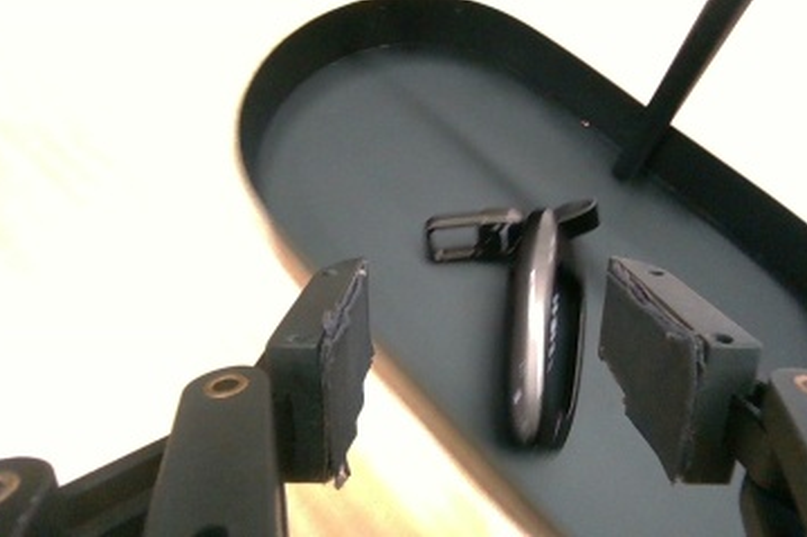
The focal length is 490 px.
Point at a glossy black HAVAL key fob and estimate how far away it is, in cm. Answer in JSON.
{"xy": [527, 239], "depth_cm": 18.2}
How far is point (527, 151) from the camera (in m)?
0.236
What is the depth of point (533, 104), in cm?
24.8
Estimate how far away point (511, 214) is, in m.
0.201
